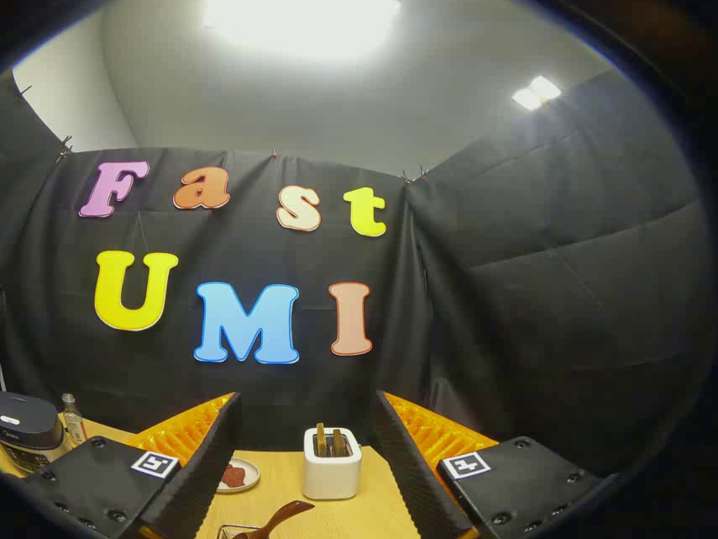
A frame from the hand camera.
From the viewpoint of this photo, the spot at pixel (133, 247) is 29in away.
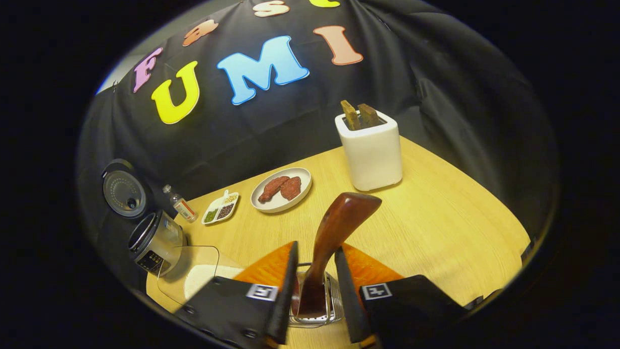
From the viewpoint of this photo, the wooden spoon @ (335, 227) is 4in away.
